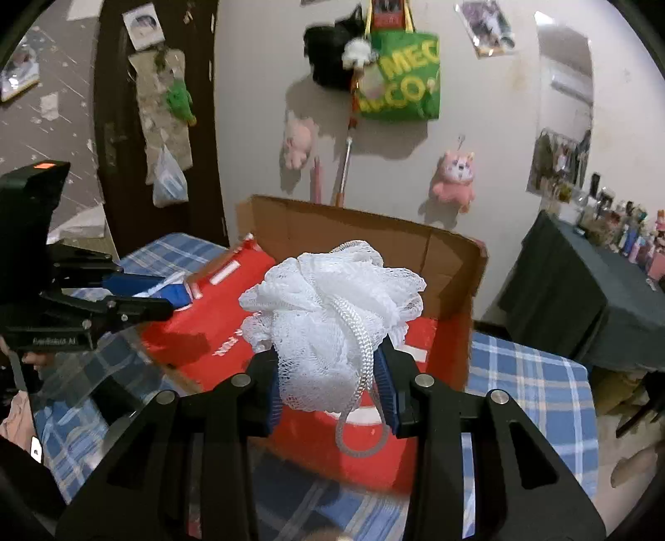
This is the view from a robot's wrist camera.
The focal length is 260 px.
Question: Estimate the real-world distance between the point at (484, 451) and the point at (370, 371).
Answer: Just about 2.0 in.

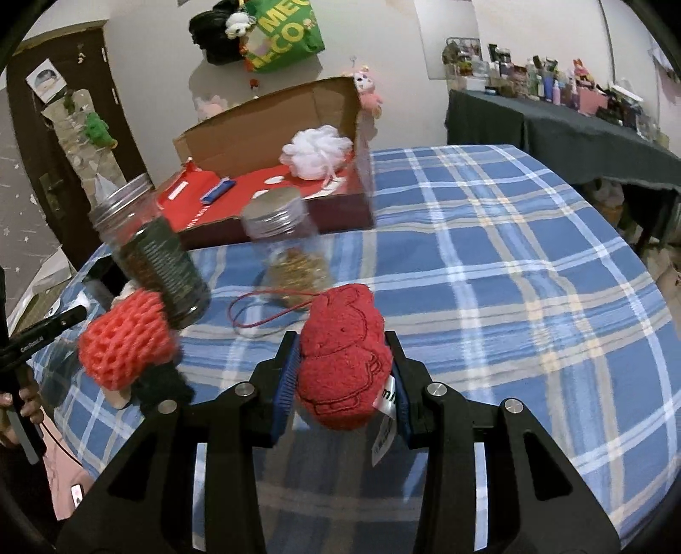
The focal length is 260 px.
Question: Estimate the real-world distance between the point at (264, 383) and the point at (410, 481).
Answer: Just about 3.3 in.

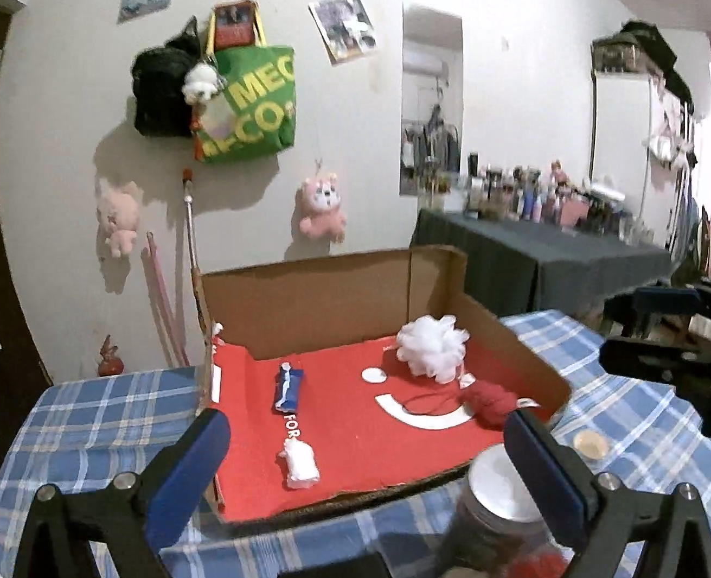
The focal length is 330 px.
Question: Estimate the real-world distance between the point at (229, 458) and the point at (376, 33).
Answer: Just about 55.7 in.

